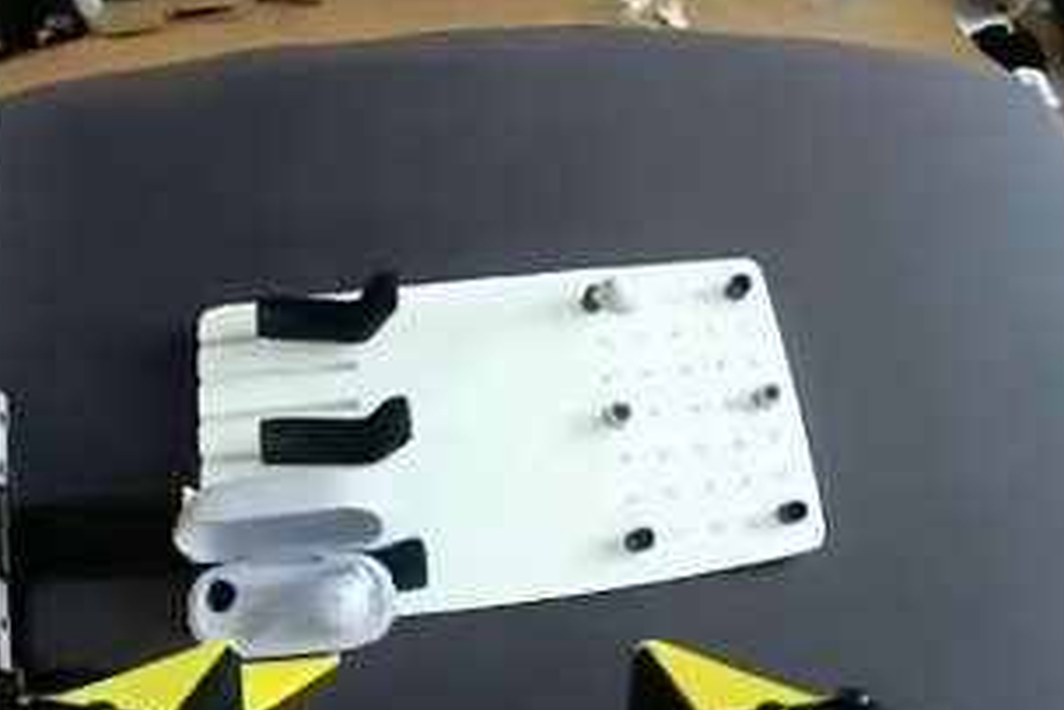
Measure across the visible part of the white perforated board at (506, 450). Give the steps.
Actual size ≈ 15.4 cm
Opposite edges: (489, 282), (522, 598)
Size in pixels = √((522 - 489)² + (598 - 282)²) = 318 px
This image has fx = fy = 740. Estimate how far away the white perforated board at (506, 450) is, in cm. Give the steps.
Distance = focal length × actual size / size in pixels = 740 × 15.4 / 318 = 35.8 cm
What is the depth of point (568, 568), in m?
0.33
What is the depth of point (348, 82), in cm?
41.7
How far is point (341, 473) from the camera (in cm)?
33.6
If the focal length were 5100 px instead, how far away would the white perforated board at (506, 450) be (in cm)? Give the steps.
Distance = focal length × actual size / size in pixels = 5100 × 15.4 / 318 = 247.0 cm
